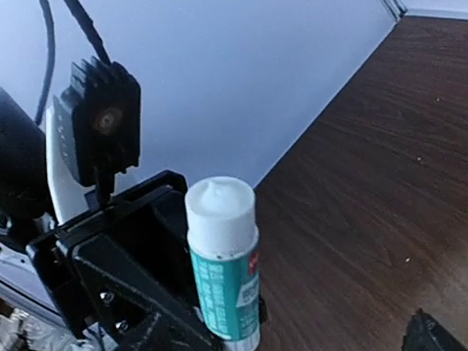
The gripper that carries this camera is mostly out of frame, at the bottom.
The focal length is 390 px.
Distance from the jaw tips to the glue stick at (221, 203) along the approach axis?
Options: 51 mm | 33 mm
33 mm
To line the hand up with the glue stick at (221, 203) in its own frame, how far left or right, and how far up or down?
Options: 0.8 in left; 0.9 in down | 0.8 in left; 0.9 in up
0.8 in left; 0.9 in up
